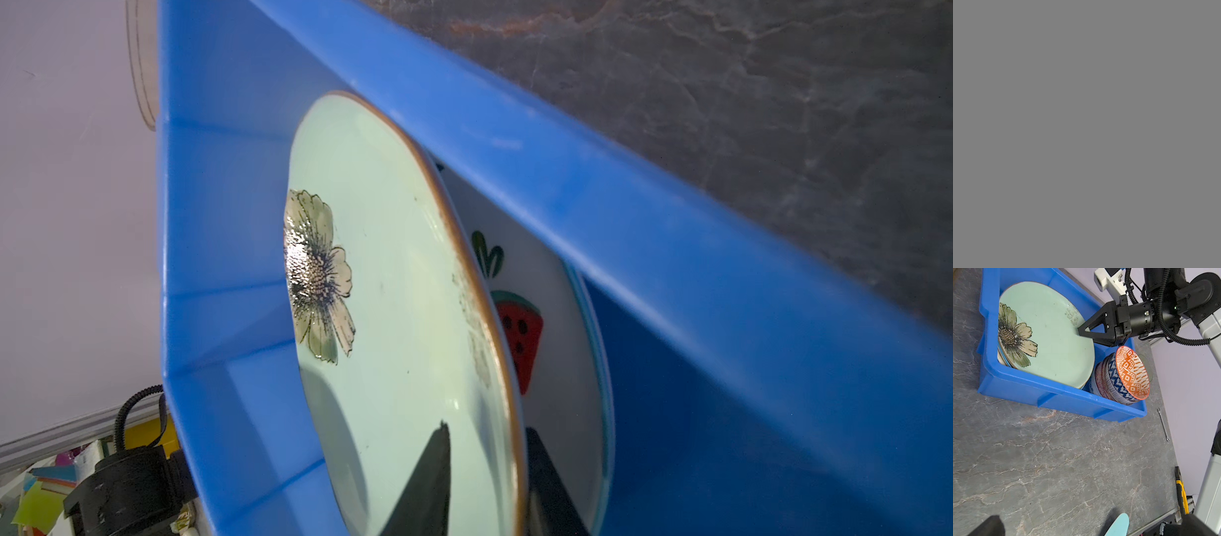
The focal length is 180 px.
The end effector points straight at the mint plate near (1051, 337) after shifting 7.1 cm to the left and 7.1 cm up.
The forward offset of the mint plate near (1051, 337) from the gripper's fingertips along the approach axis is 34.2 cm.
